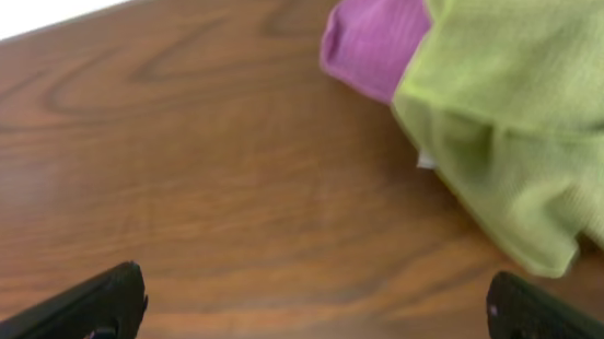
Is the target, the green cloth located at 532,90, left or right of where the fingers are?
right
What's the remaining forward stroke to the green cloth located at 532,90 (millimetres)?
121mm
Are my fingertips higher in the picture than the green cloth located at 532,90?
no
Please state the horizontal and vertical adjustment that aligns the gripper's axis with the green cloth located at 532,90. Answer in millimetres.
118mm to the right, then 29mm up
